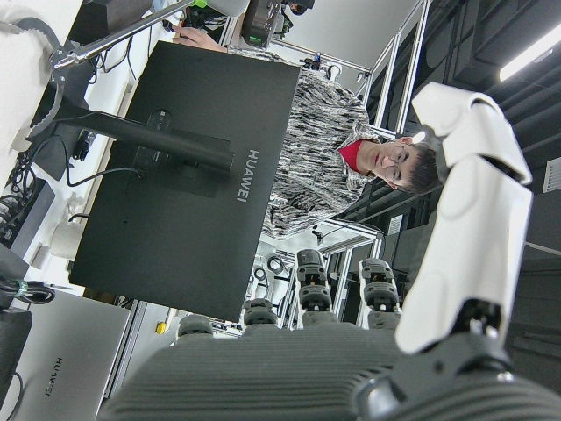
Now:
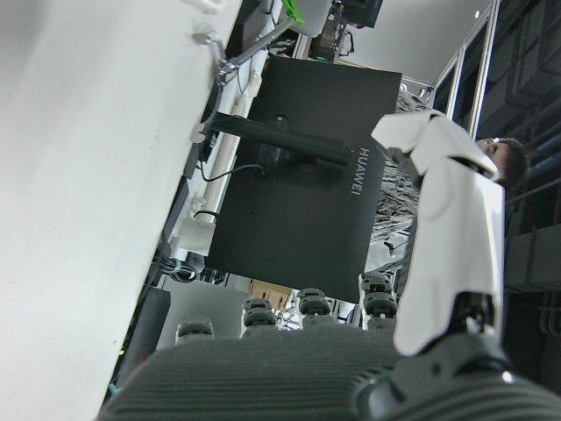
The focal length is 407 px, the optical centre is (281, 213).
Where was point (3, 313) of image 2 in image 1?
out of view
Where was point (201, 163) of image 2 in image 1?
[75, 161]
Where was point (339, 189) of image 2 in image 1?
[224, 196]
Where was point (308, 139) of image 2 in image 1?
[185, 141]
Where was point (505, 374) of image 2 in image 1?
on the gripper
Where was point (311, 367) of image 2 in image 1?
on the gripper
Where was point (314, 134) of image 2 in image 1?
[199, 133]
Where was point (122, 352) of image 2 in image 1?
out of view
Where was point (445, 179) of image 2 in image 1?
moved
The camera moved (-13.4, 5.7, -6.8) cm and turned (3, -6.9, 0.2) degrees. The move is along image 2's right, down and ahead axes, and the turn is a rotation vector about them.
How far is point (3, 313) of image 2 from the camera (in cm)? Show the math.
Same point in image 1: out of view, so can't triangulate
Depth by eye ≈ 30.9 cm
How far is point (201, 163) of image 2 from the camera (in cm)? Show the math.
Same point in image 1: (75, 161)
Lens distortion: small
Without the rotation = (75, 161) rotated by (-3, 6.9, -0.2) degrees = (134, 185)
Disparity in x = 134 − 201 = -67 px
Pixels from centre = 134 − 281 = -147 px
Depth = (focal length × move right − pixels from centre × move ahead) / disparity = (407 × (-13.4) − (-147) × (-6.8)) / (-67) = (-5453.8 − 999.6) / (-67) = -6453.4 / (-67) = 96.3 cm
